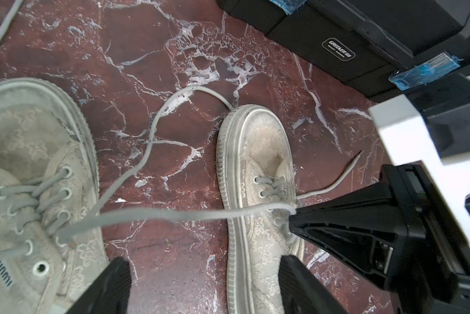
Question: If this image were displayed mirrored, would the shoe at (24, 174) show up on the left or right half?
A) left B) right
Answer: B) right

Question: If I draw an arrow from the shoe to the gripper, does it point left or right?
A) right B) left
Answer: A) right

